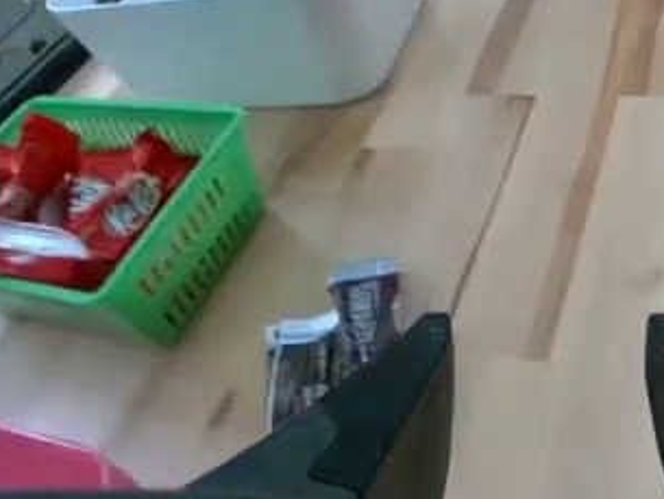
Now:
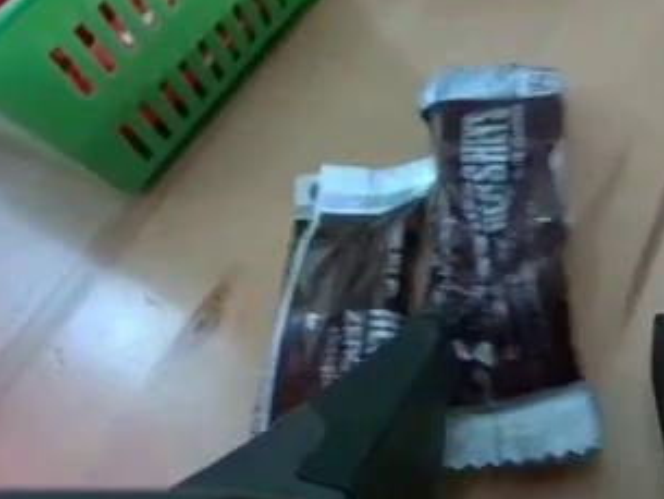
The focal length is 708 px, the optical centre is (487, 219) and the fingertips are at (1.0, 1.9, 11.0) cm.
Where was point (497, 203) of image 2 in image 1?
[369, 329]
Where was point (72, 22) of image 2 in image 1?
[149, 262]
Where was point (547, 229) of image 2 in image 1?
[392, 339]
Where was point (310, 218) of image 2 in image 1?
[276, 348]
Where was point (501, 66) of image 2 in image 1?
[368, 259]
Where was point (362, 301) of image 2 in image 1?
[310, 382]
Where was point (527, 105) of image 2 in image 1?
[380, 279]
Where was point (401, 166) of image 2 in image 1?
[320, 316]
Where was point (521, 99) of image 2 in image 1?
[378, 276]
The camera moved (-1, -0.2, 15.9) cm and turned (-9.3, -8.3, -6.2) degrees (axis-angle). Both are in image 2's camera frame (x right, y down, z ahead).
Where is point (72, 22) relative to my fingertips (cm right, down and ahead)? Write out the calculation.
Same point in image 1: (149, 262)
Lens distortion: small
With the camera's turn undone = (149, 262) rotated by (9.3, 8.3, 6.2) degrees = (269, 118)
Parallax in x = 269 − 72 = 197 px
Pixels from centre = 269 − 487 = -218 px
Depth = (focal length × move right − pixels from centre × move ahead) ÷ parallax = (708 × (-1) − (-218) × 15.9) ÷ 197 = (-708 − (-3466.2)) ÷ 197 = 2758.2 ÷ 197 = 14.0 cm
Right of the camera = (x − centre x) × depth ÷ focal length = (72 − 487) × 14.0 ÷ 708 = -8.2 cm
Down from the camera = (y − centre y) × depth ÷ focal length = (22 − 219) × 14.0 ÷ 708 = -3.9 cm
From the fingertips = (right, down, depth) − fingertips = (-8.2, -3.9, 14.0) − (1.0, 1.9, 11.0) = (-9.2, -5.8, 3.0) cm
Between the fingers? no
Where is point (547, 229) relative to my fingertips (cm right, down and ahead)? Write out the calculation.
Same point in image 1: (392, 339)
Lens distortion: small
With the camera's turn undone = (392, 339) rotated by (9.3, 8.3, 6.2) degrees = (490, 217)
Parallax in x = 490 − 547 = -57 px
Pixels from centre = 490 − 487 = 3 px
Depth = (focal length × move right − pixels from centre × move ahead) ÷ parallax = (708 × (-1) − 3 × 15.9) ÷ (-57) = (-708 − 47.7) ÷ (-57) = -755.7 ÷ (-57) = 13.3 cm
Right of the camera = (x − centre x) × depth ÷ focal length = (547 − 487) × 13.3 ÷ 708 = 1.1 cm
Down from the camera = (y − centre y) × depth ÷ focal length = (229 − 219) × 13.3 ÷ 708 = 0.2 cm
From the fingertips = (right, down, depth) − fingertips = (1.1, 0.2, 13.3) − (1.0, 1.9, 11.0) = (0.1, -1.7, 2.3) cm
Between the fingers? no
